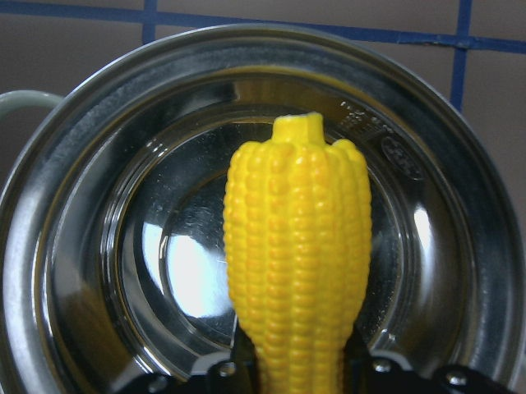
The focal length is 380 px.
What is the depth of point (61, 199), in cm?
17.6
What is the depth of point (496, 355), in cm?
17.2
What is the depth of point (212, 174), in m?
0.251
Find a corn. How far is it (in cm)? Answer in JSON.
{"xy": [297, 213], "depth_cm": 12.5}
